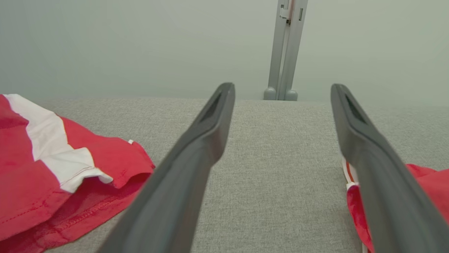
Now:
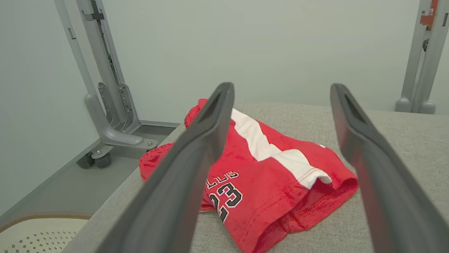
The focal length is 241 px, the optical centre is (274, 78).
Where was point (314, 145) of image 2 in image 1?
[118, 141]
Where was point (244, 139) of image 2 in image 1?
[30, 141]
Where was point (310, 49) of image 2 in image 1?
[173, 38]
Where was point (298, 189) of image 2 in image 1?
[58, 194]
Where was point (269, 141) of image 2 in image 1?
[68, 141]
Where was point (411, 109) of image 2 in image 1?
[277, 97]
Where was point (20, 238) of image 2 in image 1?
out of view
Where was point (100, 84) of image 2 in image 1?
out of view
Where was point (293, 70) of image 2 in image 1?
[155, 61]
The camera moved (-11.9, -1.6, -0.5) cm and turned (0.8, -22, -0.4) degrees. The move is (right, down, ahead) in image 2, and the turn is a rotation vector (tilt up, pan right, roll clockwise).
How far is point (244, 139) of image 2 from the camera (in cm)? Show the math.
In image 1: (30, 141)
Lens distortion: too large to triangulate
Depth by eye: about 35.7 cm
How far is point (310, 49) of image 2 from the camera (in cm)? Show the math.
In image 1: (173, 38)
Lens distortion: small
Without the rotation = (173, 38) rotated by (-0.8, 22, 0.4) degrees = (271, 44)
Disparity in x = 271 - 310 = -39 px
Pixels from centre = 271 - 274 = -3 px
Depth = (focal length * move right - pixels from centre * move ahead) / disparity = (241 * (-11.9) - (-3) * (-0.5)) / (-39) = (-2867.9 - 1.5) / (-39) = -2869.4 / (-39) = 73.6 cm
